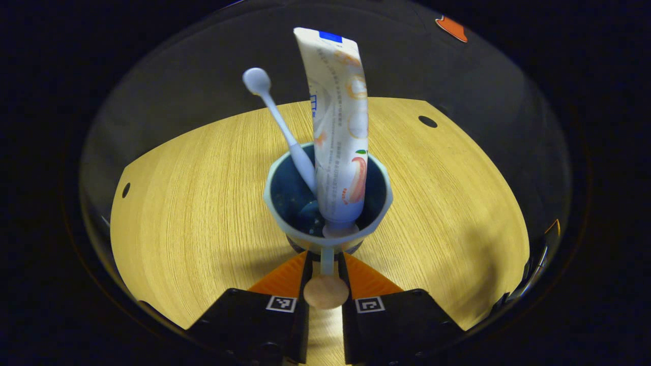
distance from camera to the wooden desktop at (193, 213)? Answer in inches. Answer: 7.4 in
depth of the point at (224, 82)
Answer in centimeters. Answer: 20.8 cm
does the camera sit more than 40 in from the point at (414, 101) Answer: no
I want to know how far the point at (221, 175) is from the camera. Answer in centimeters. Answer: 22.8 cm
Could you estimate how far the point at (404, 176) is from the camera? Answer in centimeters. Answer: 23.4 cm
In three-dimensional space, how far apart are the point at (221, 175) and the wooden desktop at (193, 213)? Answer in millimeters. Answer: 87 mm
